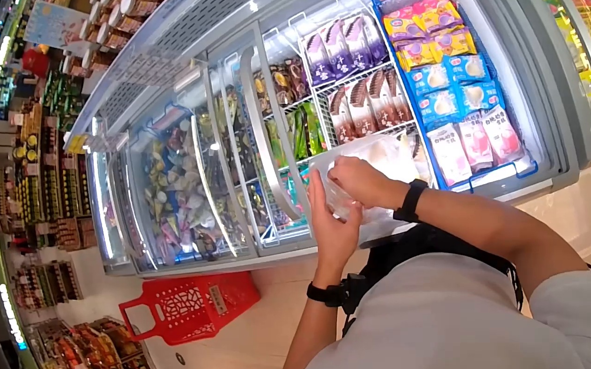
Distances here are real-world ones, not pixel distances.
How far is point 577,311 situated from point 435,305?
163 mm

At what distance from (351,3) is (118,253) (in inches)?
87.05

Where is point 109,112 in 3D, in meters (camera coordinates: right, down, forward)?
(-1.077, -0.386, 1.361)

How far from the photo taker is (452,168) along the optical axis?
2.343 ft

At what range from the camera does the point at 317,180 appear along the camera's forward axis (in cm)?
48.1

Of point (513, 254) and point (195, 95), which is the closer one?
point (513, 254)

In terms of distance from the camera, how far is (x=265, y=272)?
191.2cm

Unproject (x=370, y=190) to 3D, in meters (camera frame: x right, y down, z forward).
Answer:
(0.121, 0.010, 0.457)

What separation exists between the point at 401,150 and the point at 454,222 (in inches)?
17.16

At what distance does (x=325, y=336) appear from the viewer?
0.428 meters

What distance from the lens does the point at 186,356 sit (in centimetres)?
277.2

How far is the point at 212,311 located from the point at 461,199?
1.602m

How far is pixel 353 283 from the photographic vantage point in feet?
1.540

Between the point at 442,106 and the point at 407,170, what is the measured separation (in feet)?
0.727

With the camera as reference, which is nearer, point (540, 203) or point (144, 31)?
point (144, 31)

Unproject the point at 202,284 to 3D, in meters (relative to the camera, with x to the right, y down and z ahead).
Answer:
(-0.593, 0.617, 1.666)

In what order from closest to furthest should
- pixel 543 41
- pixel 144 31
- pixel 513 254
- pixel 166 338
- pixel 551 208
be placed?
pixel 513 254 < pixel 543 41 < pixel 144 31 < pixel 551 208 < pixel 166 338

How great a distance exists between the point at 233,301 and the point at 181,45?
1.501m

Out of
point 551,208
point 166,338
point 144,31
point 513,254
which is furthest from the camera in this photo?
point 166,338

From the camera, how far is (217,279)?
5.771 ft

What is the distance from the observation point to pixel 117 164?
4.558ft

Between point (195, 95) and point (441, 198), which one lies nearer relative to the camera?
point (441, 198)

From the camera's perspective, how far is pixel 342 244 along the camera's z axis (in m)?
0.435
